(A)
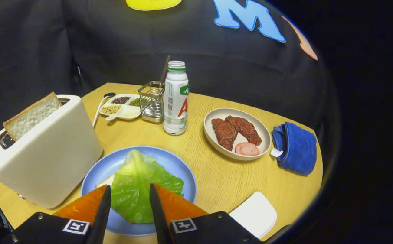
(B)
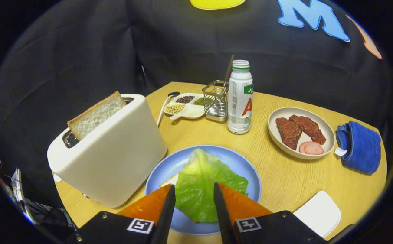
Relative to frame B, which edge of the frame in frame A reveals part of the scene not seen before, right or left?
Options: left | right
right
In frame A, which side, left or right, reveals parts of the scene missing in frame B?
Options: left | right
right
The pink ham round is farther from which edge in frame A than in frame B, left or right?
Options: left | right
right
